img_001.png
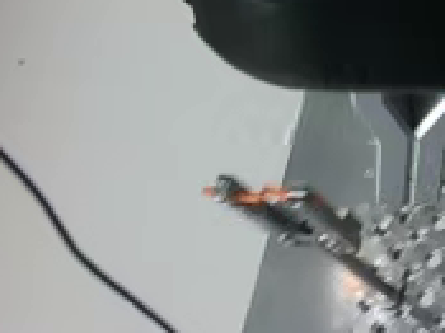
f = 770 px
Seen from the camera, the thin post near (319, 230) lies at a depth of 10.4 inches.
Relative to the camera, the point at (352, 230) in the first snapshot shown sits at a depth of 11.0 inches.
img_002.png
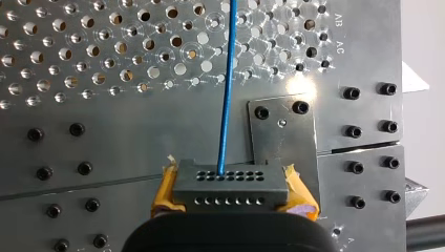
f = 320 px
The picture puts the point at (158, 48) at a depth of 9.1 inches.
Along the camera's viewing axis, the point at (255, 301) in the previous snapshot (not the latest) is 16.1 inches out.
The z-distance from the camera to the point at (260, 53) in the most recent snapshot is 9.4 inches.
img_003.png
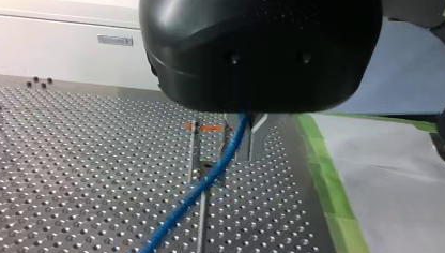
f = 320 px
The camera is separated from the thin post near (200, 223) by 12.2 inches.
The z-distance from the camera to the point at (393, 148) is 24.9 inches.
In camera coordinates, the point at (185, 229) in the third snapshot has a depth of 14.8 inches.
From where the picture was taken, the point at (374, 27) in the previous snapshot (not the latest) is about 9.5 inches away.
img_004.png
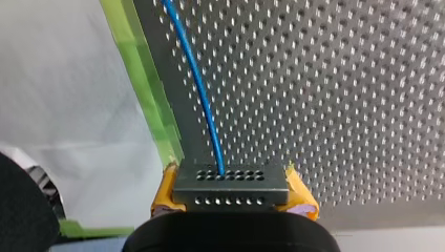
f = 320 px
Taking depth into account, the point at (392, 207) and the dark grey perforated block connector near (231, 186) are 17.4 inches apart.
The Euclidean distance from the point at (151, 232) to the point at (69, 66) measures 16.3 inches.
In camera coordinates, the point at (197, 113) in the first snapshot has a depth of 21.2 inches.
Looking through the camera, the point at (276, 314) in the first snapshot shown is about 15.8 inches away.
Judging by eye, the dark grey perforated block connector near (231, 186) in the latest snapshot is 4.4 inches from the camera.
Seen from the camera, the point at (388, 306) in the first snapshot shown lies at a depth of 14.8 inches.
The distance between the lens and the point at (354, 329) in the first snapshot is 15.0 inches.
